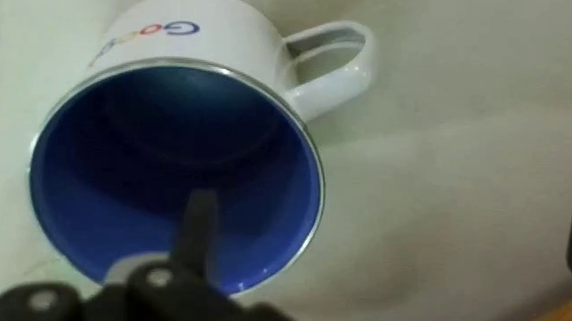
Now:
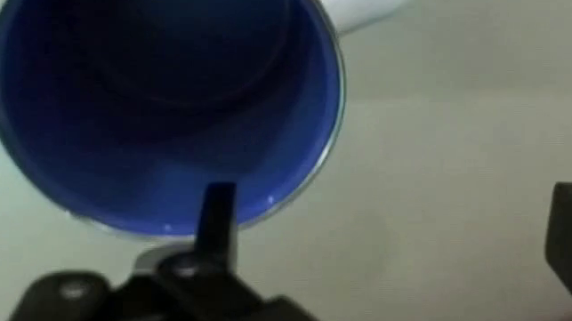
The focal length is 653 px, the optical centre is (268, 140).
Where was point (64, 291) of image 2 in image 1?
on the gripper
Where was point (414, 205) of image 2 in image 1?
out of view
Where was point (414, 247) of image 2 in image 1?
out of view
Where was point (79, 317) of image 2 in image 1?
on the gripper
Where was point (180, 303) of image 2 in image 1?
on the gripper
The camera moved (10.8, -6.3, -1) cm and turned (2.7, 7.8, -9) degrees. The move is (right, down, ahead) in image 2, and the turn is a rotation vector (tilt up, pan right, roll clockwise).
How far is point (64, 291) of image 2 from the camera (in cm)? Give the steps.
Same point in image 1: it moves with the camera, so can't triangulate
Depth ≈ 10.8 cm
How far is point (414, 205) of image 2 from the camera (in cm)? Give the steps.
Same point in image 1: out of view, so can't triangulate
Depth ≈ 30.1 cm
